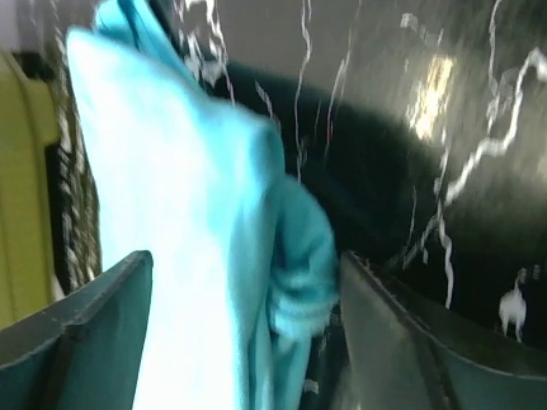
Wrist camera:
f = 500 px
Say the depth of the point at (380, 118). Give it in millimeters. 135 millimeters, roughly.
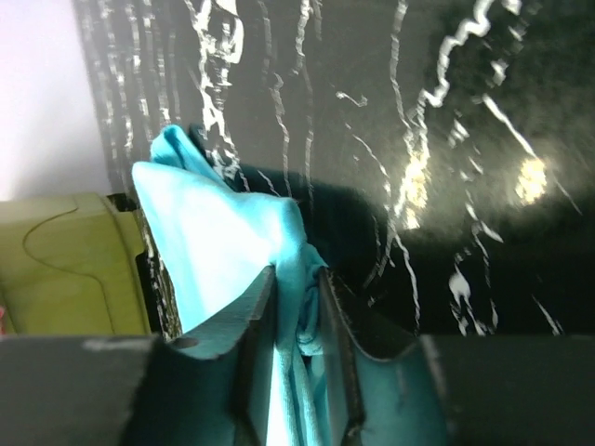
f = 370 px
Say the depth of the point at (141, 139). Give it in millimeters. 374 millimeters, roughly.
